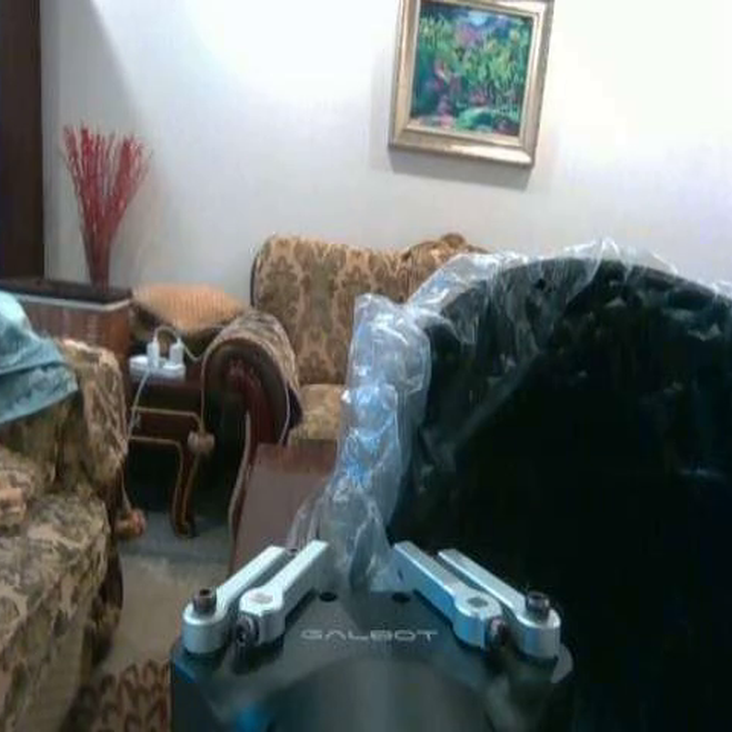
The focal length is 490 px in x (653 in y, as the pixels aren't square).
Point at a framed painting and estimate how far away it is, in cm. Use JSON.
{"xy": [468, 54], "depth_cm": 260.0}
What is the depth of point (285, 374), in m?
1.881
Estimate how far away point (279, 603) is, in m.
0.123
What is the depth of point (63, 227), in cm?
261.5
